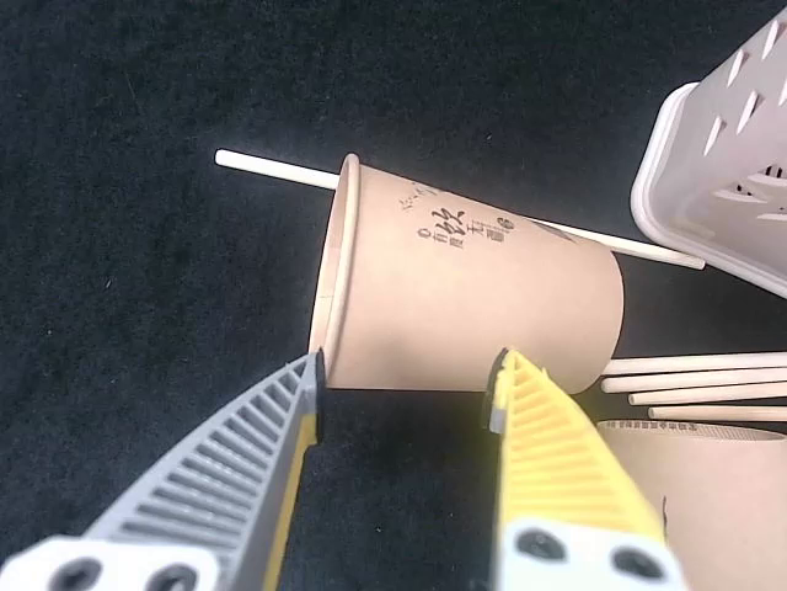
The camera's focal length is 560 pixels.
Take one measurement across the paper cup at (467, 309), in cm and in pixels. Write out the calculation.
Real size ≈ 5.7 cm
Opposite edges: (456, 391), (483, 204)
Size in pixels = √((483 - 456)² + (391 - 204)²) = 189 px
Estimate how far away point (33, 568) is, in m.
0.068
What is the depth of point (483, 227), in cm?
16.2
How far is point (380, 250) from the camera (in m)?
0.146
